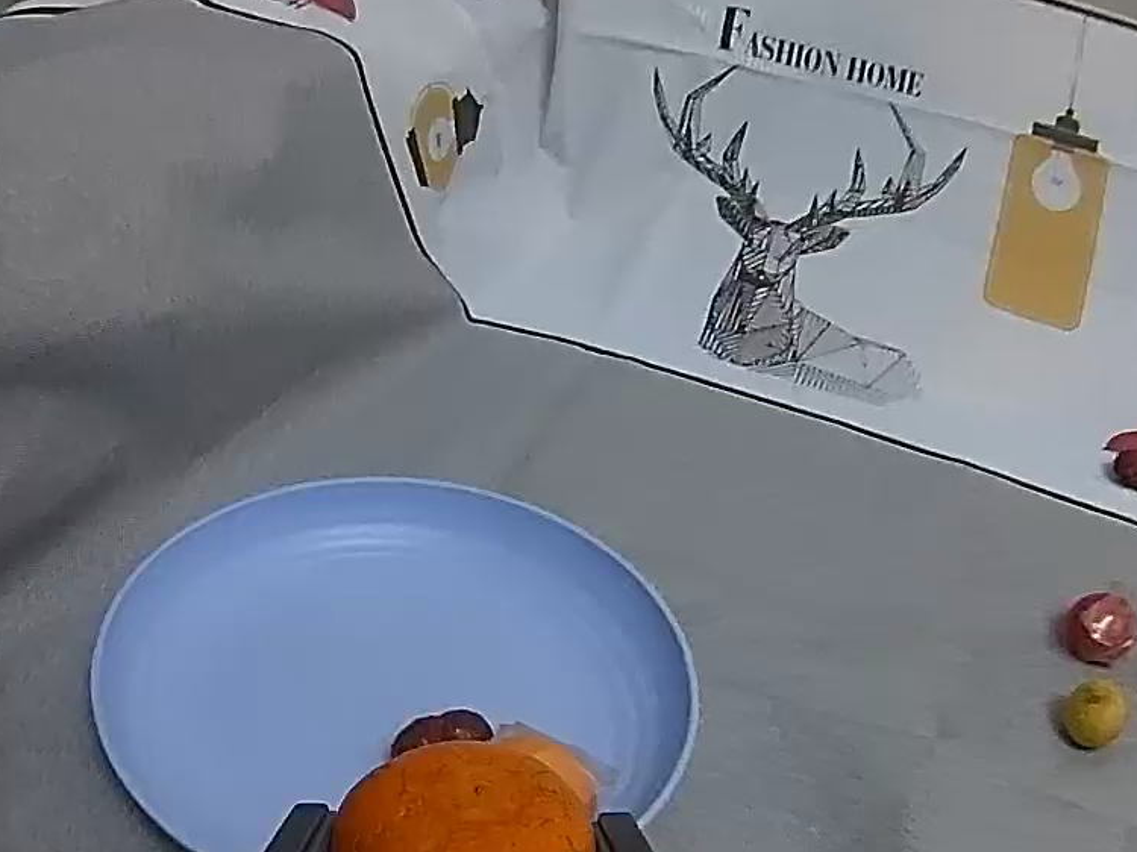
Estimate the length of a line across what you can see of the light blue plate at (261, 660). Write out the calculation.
Physical size ≈ 20.2 cm
Opposite edges: (93, 702), (676, 623)
Apparent size = sqrt((676 - 93)^2 + (702 - 623)^2) = 588 px
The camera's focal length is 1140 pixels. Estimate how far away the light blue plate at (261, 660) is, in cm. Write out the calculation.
Depth = focal length * physical size / apparent size = 1140 * 20.2 / 588 = 39.2 cm
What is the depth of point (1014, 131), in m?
0.579
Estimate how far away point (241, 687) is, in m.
0.382
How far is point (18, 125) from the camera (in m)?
0.386
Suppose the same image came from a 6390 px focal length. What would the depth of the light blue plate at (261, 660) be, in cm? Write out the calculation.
Depth = focal length * physical size / apparent size = 6390 * 20.2 / 588 = 219.5 cm
